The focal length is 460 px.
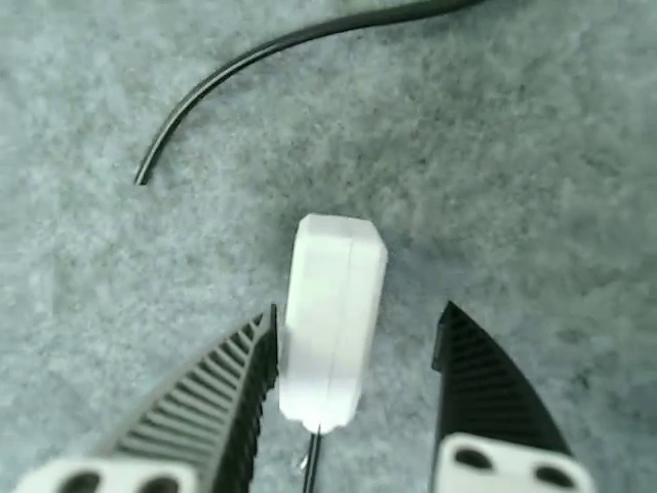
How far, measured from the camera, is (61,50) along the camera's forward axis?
0.448ft

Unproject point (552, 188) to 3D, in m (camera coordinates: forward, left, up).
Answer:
(0.125, -0.060, 0.016)

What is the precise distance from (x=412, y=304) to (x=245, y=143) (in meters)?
0.067

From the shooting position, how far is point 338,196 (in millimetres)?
132

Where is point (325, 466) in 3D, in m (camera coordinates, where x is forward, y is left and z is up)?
(0.146, 0.000, -0.069)

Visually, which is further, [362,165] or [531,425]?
[362,165]

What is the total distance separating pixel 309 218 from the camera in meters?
0.124

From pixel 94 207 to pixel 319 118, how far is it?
7.4 cm

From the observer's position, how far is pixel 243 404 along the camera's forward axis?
91 mm

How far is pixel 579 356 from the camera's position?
0.131 m

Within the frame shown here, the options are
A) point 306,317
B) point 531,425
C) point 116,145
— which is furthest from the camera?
point 116,145

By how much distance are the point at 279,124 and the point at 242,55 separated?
0.067ft

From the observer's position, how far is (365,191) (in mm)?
131

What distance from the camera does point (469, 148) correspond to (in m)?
0.126

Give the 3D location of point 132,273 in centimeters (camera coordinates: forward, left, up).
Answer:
(14.4, 6.0, -0.8)

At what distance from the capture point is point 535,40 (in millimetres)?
120

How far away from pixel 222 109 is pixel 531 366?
115 millimetres

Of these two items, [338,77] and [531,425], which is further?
[338,77]

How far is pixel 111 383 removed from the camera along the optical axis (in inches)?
5.95

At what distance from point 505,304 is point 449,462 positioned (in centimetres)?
6.8

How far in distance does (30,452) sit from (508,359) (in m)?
0.160

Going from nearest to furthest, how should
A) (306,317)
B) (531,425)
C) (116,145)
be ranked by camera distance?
(531,425) → (306,317) → (116,145)
